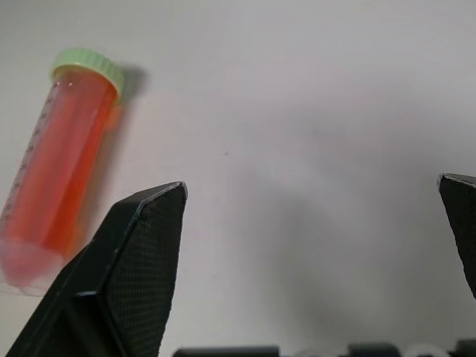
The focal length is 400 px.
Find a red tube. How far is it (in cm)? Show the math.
Location: (54, 177)
Endpoints: (15, 292), (101, 54)
Size in the image = √((101 − 15)² + (292 − 54)²) = 253 px
True size ≈ 11.5 cm
Distance from the camera = focal length × true size / size in the image = 400 × 11.5 / 253 = 18.2 cm
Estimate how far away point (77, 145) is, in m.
0.175
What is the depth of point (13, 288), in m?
0.156
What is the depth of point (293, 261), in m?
0.151
